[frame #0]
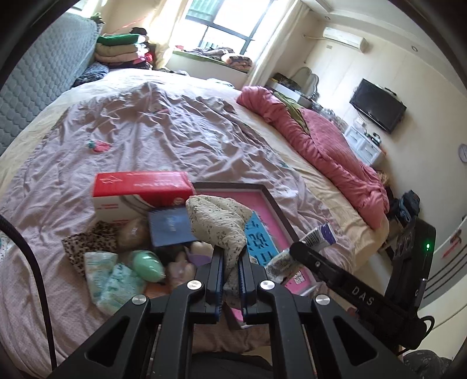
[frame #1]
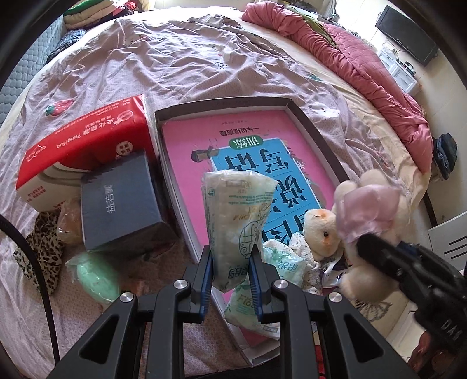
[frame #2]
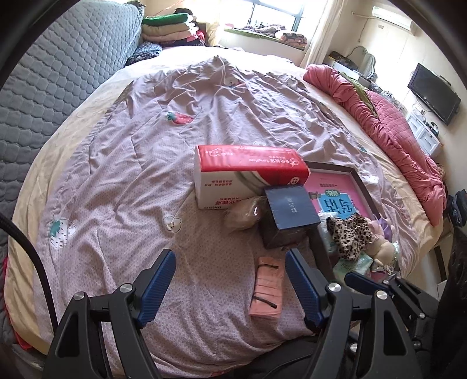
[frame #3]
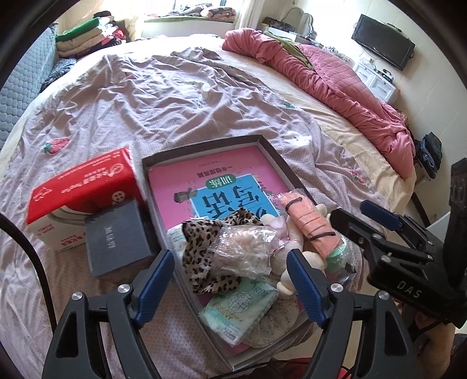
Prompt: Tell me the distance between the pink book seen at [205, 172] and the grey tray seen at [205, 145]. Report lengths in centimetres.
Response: 4.7 cm or so.

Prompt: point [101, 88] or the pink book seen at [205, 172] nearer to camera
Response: The pink book seen at [205, 172] is the nearer one.

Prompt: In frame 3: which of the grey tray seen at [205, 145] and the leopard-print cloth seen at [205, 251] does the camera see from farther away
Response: My answer is the grey tray.

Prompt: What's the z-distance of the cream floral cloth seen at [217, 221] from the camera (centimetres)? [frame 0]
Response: The cream floral cloth seen at [217, 221] sits about 12.1 cm away.

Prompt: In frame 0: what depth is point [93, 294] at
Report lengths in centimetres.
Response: I'd say 16.8 cm.

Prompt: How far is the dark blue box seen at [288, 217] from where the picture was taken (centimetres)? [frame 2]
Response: Its depth is about 23.7 cm.

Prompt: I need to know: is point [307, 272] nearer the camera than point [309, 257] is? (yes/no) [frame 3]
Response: Yes.

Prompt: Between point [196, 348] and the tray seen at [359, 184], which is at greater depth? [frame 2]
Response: The farther one is the tray seen at [359, 184].

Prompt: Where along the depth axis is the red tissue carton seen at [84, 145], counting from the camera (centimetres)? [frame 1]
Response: Its depth is about 11.1 cm.

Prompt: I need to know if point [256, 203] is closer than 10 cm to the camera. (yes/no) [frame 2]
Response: No.

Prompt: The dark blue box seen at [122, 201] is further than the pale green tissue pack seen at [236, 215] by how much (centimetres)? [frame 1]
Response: 2.2 cm more distance.

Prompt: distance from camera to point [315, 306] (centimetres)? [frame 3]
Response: 7.0 cm.

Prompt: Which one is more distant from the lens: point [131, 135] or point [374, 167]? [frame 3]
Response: That's point [374, 167].

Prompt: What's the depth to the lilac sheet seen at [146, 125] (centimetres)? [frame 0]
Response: Around 50.2 cm.

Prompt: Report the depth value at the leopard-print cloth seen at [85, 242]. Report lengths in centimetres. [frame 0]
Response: I'd say 20.7 cm.

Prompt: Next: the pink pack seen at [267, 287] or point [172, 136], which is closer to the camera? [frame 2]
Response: The pink pack seen at [267, 287] is closer to the camera.

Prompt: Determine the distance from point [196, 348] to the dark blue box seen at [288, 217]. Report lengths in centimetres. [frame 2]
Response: The distance is about 21.3 cm.

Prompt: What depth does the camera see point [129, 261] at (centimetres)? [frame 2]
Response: Its depth is about 20.6 cm.

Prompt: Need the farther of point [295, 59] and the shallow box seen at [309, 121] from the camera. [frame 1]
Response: Point [295, 59] sits farther back.

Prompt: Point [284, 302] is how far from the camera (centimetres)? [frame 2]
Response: Depth: 22.2 cm.

